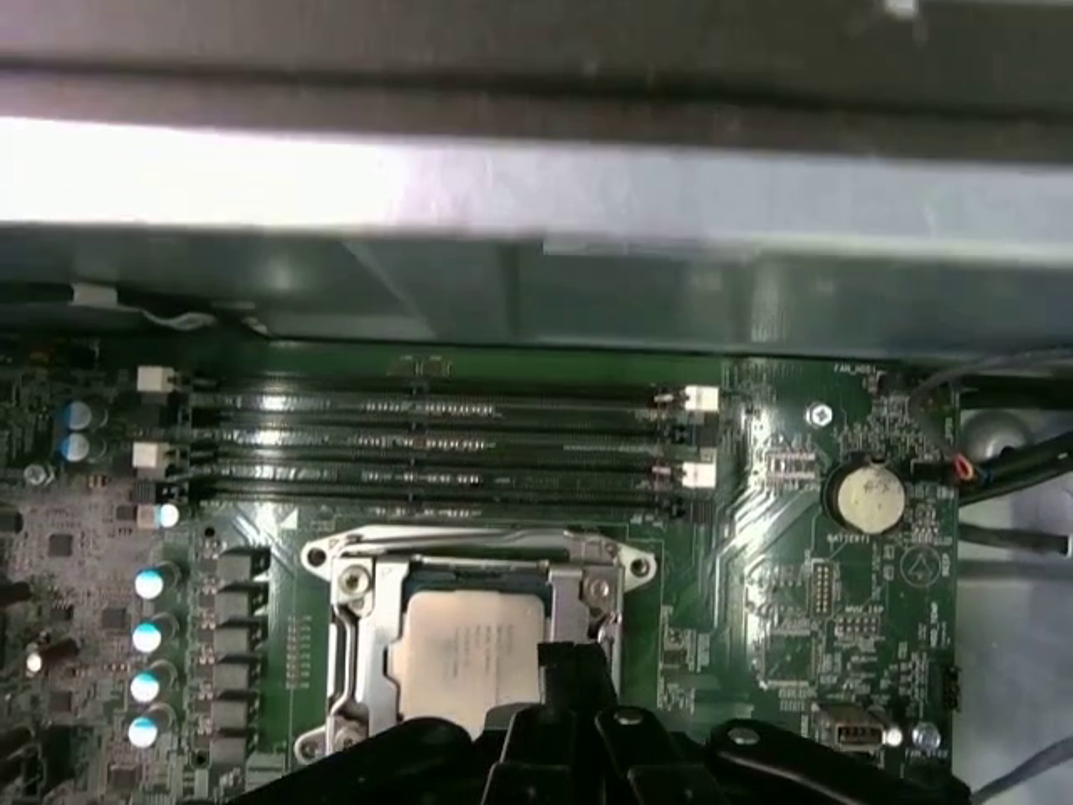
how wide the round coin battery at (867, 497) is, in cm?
2.3 centimetres.
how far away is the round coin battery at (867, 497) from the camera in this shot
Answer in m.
0.192 metres.
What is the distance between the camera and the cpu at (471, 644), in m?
0.186 metres.
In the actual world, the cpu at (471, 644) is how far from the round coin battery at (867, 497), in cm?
12.1 centimetres.
